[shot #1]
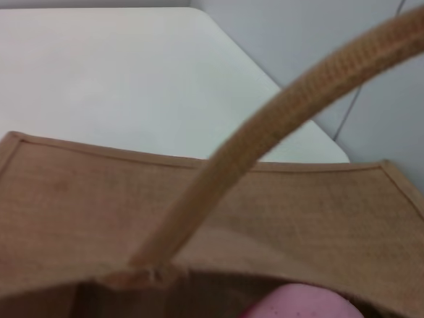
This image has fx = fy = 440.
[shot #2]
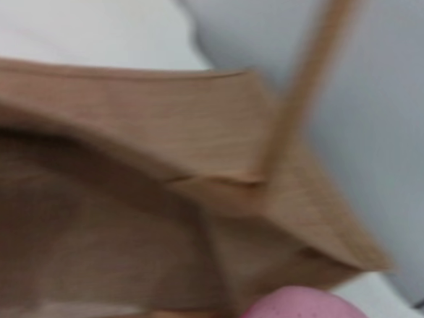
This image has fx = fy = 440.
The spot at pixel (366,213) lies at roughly 37.9 centimeters from the camera.
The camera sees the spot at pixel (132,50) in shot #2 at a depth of 43.9 centimeters.
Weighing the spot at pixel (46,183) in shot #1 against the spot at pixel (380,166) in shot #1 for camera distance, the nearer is the spot at pixel (46,183) in shot #1.
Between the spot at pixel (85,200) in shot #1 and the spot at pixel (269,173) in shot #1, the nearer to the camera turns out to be the spot at pixel (85,200) in shot #1.
